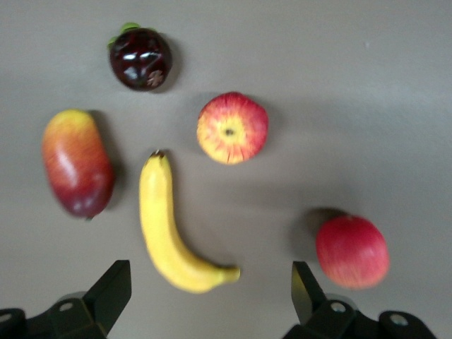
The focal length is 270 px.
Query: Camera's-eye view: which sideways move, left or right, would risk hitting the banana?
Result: Left
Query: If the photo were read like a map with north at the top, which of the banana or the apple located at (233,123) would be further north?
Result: The apple
